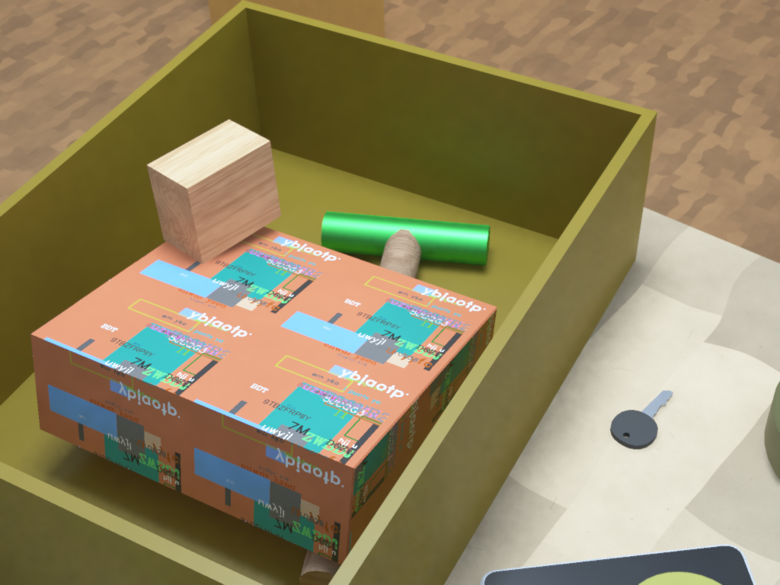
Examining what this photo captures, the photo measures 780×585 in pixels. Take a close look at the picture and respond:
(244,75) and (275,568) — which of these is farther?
(244,75)

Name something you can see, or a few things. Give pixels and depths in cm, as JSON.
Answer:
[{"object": "key", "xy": [639, 423], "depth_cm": 72.7}]

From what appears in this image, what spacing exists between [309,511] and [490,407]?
0.342ft

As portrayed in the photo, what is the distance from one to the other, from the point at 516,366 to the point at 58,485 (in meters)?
0.27

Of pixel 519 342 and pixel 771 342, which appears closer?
pixel 519 342

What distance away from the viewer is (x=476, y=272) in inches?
32.54

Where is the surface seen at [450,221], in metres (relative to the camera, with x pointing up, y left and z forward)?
(0.049, -0.042, 0.865)

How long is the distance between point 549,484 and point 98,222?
0.32 m

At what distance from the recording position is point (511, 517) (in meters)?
0.69

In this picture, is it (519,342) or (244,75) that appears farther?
(244,75)

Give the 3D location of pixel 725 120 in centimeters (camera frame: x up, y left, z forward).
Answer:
(31.4, -61.4, 228.0)

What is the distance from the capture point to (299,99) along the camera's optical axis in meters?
0.89

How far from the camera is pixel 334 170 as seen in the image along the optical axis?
35.86 inches

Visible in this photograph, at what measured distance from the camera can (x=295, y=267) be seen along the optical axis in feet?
2.40

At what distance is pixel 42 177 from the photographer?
722 millimetres

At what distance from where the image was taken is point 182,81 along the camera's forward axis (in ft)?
2.67

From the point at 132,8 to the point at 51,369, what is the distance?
209.5 cm

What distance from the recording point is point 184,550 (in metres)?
0.53
